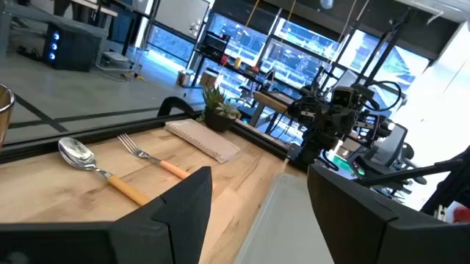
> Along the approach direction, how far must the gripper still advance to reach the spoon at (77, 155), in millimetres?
Around 217 millimetres.
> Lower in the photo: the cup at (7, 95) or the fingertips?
The fingertips.
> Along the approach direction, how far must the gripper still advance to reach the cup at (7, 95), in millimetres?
Around 52 millimetres.
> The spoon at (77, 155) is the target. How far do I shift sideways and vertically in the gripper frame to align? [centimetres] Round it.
Left: 25 centimetres, then down: 9 centimetres.
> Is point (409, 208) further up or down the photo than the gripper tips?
Down.
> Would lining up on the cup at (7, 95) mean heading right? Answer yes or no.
No.
